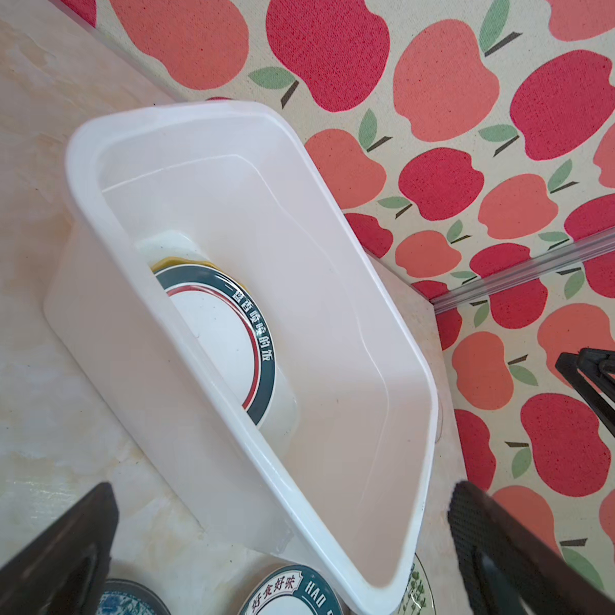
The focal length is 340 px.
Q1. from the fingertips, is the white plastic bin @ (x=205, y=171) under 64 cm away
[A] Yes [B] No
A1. [A] Yes

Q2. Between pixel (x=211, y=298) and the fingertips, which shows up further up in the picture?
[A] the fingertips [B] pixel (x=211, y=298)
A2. [B] pixel (x=211, y=298)

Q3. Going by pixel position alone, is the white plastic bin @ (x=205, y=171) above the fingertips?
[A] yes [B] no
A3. [A] yes

